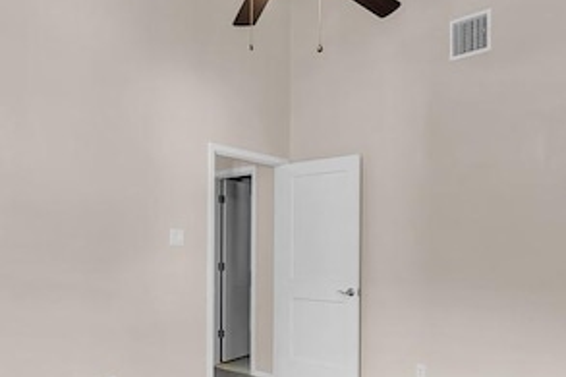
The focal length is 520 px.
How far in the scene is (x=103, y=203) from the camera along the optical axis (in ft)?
11.0

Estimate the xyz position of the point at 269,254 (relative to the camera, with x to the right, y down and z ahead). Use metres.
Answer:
(-0.13, 0.65, 4.85)

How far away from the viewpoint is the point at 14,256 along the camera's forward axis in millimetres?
2912

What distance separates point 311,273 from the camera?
434 centimetres

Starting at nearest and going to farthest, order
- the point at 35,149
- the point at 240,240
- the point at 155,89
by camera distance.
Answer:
the point at 35,149
the point at 155,89
the point at 240,240

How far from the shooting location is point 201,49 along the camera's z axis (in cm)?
403

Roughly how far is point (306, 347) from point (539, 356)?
1.84m

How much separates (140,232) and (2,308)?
98 centimetres

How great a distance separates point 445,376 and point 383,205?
135cm

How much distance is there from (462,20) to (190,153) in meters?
2.12

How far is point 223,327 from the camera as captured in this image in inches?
218

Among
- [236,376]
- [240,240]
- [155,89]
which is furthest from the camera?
[240,240]

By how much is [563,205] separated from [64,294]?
311 cm

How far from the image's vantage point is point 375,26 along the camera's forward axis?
4.27m

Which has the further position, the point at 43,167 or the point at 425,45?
the point at 425,45

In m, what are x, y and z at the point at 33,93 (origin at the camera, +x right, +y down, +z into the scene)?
(-1.45, -0.52, 3.12)

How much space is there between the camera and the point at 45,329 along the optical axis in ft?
9.76

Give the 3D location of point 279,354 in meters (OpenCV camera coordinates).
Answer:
(-0.04, 1.50, 4.44)

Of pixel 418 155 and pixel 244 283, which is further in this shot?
pixel 244 283

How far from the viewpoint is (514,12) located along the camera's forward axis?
11.8 ft

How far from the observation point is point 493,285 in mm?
3432

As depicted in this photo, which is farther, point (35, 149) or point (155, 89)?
point (155, 89)

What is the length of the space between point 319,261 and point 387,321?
0.76 meters
